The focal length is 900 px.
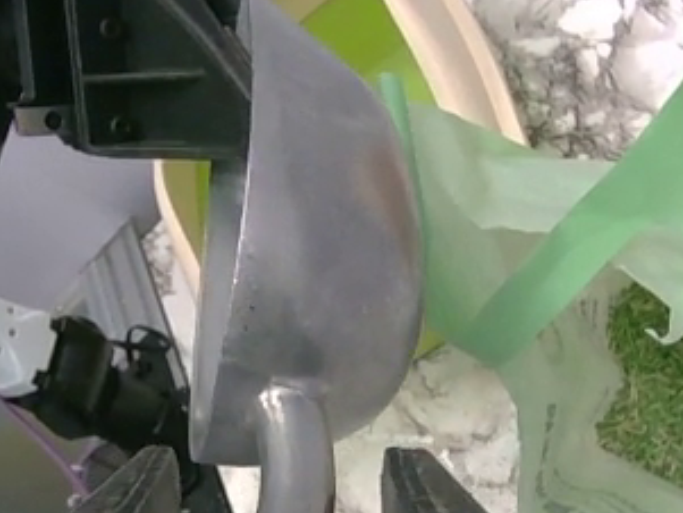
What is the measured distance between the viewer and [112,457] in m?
0.827

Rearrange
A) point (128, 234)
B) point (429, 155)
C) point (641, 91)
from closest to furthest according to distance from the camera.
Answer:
point (429, 155) < point (641, 91) < point (128, 234)

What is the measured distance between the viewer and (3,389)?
0.686 meters

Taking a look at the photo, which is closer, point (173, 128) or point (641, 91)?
point (173, 128)

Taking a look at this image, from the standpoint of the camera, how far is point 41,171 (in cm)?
95.6

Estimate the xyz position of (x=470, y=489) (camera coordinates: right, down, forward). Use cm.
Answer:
(8.3, 14.9, 56.2)

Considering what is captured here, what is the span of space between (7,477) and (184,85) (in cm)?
79.2

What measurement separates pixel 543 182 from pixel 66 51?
171mm

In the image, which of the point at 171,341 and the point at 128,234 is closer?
the point at 171,341

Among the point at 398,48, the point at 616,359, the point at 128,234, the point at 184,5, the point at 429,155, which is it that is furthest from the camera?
the point at 128,234

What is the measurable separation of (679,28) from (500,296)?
0.463 metres

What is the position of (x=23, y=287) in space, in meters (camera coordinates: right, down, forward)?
(-0.368, 0.036, 1.026)

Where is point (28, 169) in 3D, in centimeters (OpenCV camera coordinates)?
(-33.1, -9.1, 94.9)

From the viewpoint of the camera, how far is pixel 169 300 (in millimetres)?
898

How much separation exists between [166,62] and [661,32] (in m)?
0.477

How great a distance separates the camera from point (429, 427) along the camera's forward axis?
608 mm

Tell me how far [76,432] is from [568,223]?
0.573 meters

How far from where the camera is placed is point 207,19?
26.1 centimetres

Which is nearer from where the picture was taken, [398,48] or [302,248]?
[302,248]

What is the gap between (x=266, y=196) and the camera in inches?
6.23

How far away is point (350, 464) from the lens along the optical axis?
2.092ft

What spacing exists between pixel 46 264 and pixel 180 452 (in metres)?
0.357

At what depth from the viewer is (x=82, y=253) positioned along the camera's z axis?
1.030m
